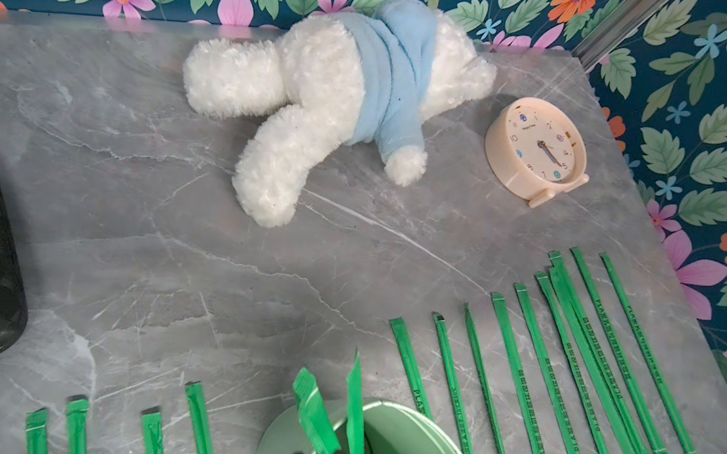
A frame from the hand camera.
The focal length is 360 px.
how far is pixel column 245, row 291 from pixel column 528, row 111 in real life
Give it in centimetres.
About 43.0 cm
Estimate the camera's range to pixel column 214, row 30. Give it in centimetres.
About 43.5 cm
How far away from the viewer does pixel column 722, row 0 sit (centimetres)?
About 56.8 cm
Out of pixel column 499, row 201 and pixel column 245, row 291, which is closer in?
Pixel column 245, row 291
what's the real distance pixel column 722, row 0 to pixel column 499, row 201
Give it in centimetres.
About 40.2 cm
